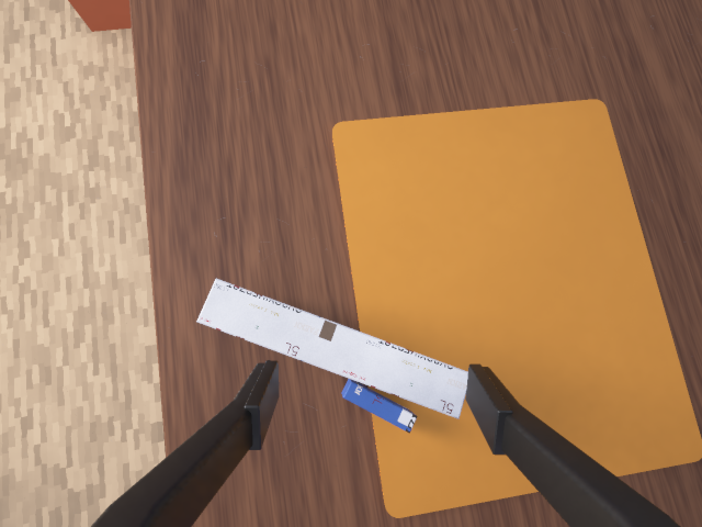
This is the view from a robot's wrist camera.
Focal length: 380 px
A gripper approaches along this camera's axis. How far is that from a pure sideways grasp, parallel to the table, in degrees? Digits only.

78

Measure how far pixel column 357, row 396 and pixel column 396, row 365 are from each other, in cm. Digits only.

8

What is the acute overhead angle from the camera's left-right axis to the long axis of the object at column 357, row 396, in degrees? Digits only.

27

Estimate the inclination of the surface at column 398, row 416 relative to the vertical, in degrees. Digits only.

90

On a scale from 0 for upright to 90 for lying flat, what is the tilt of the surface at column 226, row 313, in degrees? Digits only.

90

